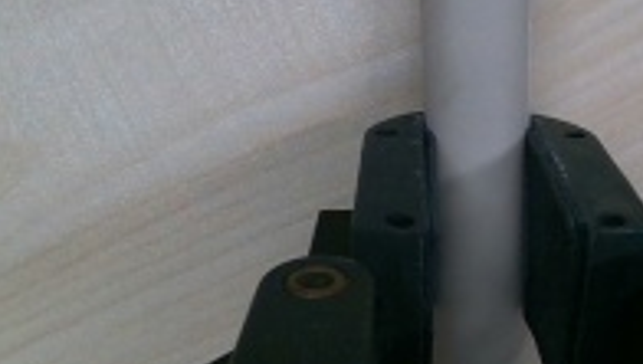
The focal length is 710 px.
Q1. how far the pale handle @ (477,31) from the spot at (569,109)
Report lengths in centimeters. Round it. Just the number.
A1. 3

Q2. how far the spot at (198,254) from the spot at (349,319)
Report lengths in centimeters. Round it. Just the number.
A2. 5

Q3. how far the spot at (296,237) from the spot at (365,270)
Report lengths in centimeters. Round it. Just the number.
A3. 4

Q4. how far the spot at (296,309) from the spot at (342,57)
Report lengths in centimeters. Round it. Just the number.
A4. 5

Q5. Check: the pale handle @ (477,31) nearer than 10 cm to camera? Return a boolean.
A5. true

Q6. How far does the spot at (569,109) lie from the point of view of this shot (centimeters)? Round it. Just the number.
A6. 11

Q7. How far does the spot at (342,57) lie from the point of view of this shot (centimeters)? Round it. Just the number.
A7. 11

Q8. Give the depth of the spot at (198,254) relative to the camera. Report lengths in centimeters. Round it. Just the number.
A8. 11

